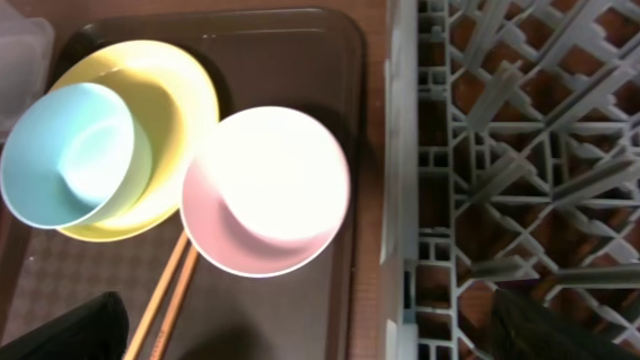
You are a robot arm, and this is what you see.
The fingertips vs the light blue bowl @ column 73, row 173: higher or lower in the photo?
Lower.

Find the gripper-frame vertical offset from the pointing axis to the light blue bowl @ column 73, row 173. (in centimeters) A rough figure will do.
Down by 5cm.

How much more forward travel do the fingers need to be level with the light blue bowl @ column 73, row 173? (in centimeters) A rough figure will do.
Around 23cm.

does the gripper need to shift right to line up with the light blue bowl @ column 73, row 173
No.

